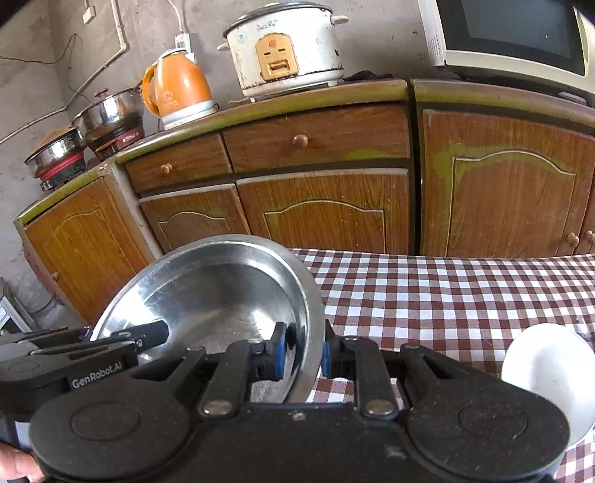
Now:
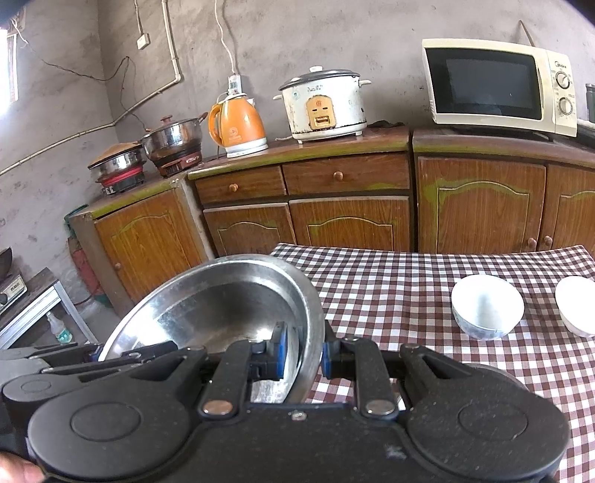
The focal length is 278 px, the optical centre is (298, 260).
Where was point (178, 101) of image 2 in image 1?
[125, 73]
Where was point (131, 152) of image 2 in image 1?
[65, 137]
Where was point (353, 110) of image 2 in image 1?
[323, 52]
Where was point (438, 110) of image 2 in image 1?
[448, 46]
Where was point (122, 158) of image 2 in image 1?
[57, 146]
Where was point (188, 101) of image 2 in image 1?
[135, 72]
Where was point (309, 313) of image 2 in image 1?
moved
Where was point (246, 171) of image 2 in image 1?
[179, 145]
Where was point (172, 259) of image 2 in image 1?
[111, 262]
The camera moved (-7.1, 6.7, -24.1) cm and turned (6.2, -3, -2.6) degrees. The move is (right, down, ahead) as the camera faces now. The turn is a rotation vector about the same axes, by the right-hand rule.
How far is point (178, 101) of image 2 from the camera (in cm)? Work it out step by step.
Match in image 1: (125, 73)
Lens distortion: too large to triangulate
Estimated depth: about 132.0 cm
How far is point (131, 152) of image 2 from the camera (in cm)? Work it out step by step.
Match in image 1: (65, 137)
Lens distortion: too large to triangulate
Estimated depth: about 105.4 cm
